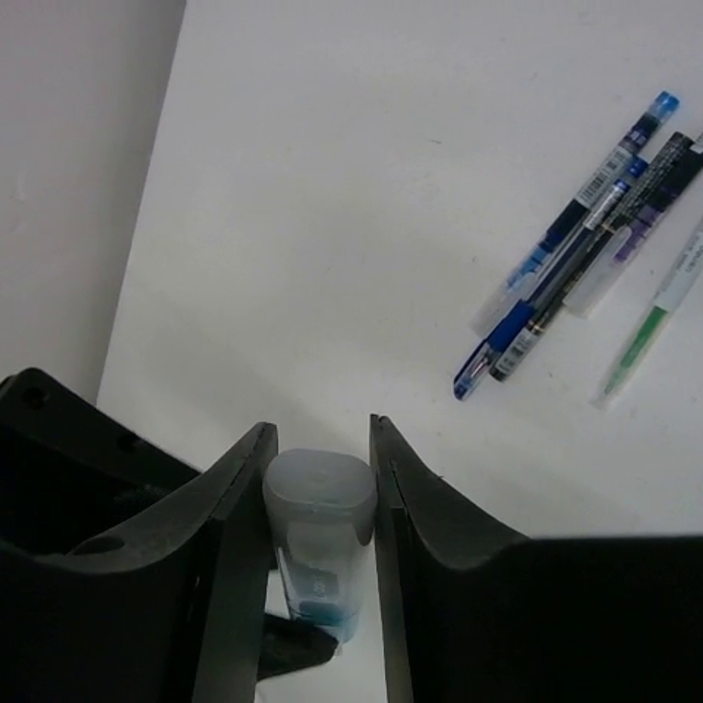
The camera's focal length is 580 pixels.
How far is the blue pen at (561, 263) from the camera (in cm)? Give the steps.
True size ≈ 14.9 cm
Endpoints: (454, 394), (645, 162)
Apparent size = √((645 − 454)² + (394 − 162)²) = 301 px
Distance = focal length × true size ÷ apparent size = 580 × 14.9 ÷ 301 = 28.7 cm
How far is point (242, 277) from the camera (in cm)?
49.5
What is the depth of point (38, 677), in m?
0.039
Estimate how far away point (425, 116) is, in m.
0.359
